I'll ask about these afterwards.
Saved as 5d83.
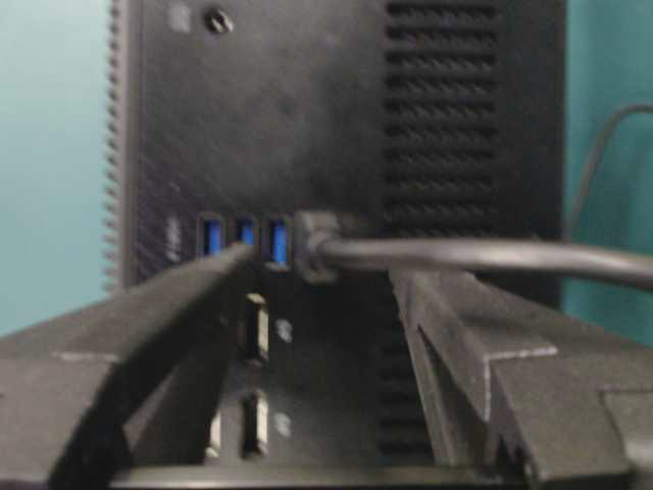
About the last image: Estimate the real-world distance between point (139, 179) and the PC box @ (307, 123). I get 0.045 meters.
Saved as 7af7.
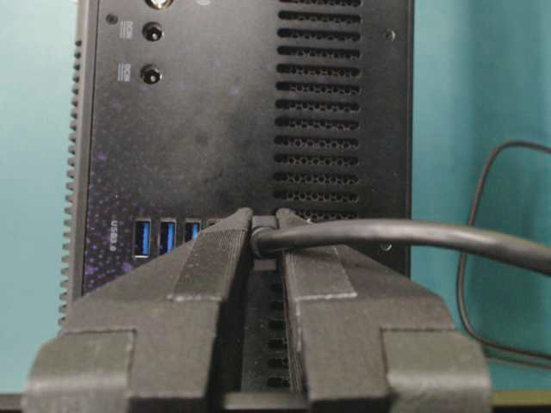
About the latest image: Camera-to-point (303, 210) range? Point (303, 210) sits about 0.191 meters away.
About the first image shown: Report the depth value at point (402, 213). 0.172 meters from the camera.
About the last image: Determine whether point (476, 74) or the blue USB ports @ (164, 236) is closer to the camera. The blue USB ports @ (164, 236) is nearer.
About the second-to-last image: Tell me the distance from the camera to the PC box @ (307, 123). The depth is 0.170 meters.
